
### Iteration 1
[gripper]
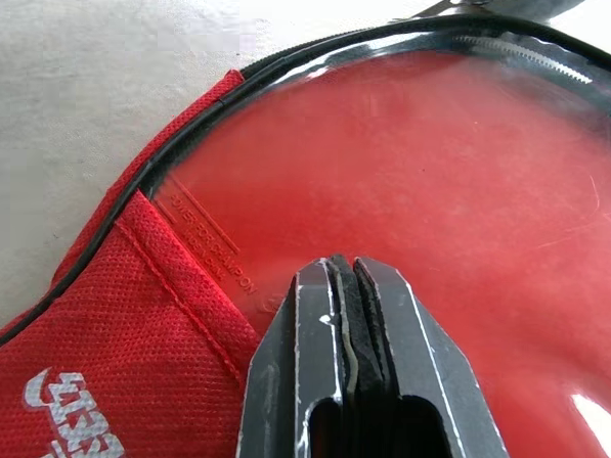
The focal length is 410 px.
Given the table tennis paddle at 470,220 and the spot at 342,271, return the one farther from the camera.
the table tennis paddle at 470,220
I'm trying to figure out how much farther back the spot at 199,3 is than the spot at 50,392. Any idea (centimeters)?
about 7.4 centimetres
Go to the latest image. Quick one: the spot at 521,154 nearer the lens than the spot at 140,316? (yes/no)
no

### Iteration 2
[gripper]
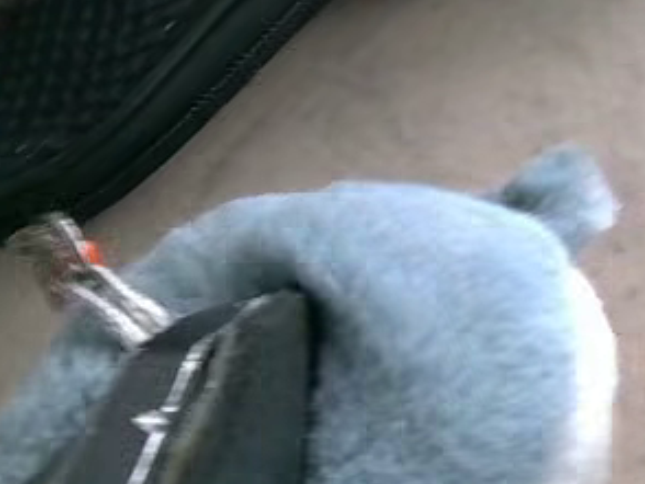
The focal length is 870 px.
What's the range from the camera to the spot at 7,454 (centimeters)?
about 10.2 centimetres
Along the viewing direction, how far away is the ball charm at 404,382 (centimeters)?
about 9.2 centimetres
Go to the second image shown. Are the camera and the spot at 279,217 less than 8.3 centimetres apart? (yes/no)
no
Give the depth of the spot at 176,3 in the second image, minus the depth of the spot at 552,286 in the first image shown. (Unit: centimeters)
5.5 centimetres
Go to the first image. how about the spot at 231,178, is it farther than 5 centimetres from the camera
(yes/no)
yes
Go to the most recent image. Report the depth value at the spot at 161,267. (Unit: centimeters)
about 11.4 centimetres
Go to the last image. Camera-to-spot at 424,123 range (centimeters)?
about 15.3 centimetres
